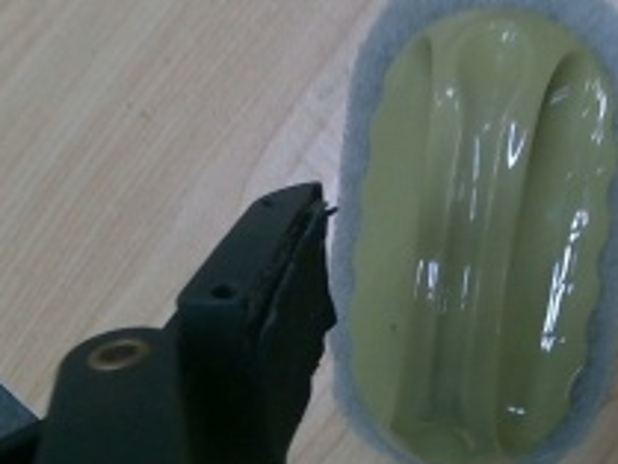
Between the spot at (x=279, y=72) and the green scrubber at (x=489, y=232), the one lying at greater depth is the spot at (x=279, y=72).
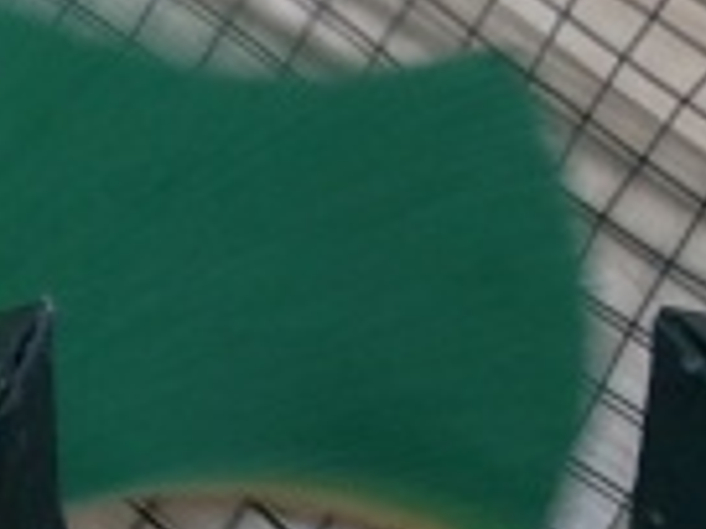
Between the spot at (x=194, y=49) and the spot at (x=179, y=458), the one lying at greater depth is the spot at (x=194, y=49).
